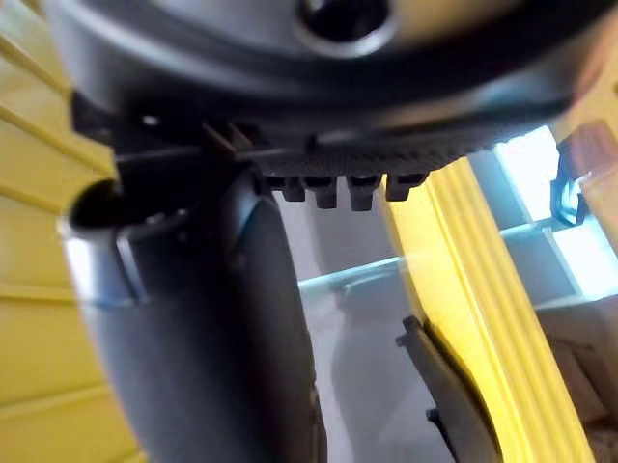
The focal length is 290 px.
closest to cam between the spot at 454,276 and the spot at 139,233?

In this photo, of the spot at 454,276 and the spot at 139,233, the one closer to the camera is the spot at 139,233.

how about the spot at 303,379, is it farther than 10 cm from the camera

No.

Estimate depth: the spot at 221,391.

The z-distance from the camera to the spot at 221,391 is 5.5 cm.

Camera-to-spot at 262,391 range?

The photo places the spot at 262,391 at a depth of 6.0 cm.

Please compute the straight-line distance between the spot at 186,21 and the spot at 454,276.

Measured in 3D, the distance from the spot at 186,21 to the spot at 454,276 is 28.2 cm.

